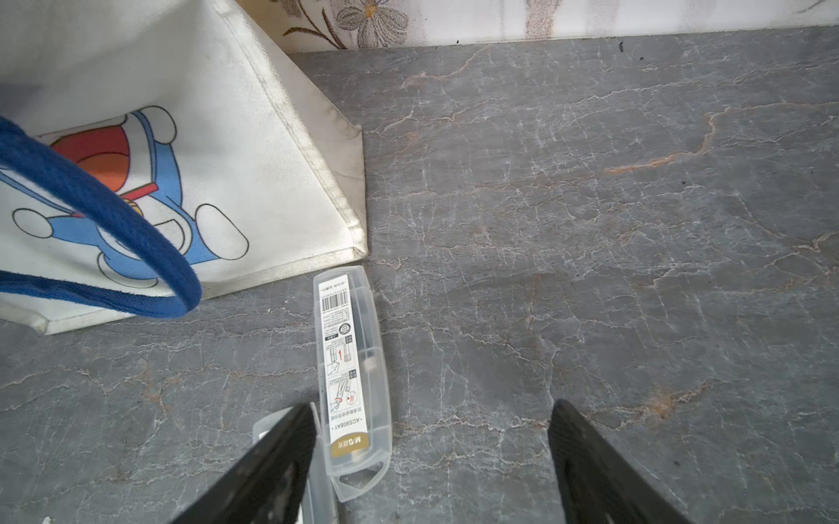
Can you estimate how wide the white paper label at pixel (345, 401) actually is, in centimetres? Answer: 2.4 centimetres.
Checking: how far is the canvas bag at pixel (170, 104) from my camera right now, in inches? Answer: 6.3 inches.
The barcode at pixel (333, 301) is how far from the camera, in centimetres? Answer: 22.5 centimetres.
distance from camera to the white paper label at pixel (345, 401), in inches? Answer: 7.7 inches.
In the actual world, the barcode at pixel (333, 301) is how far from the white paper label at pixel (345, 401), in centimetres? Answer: 6.7 centimetres.
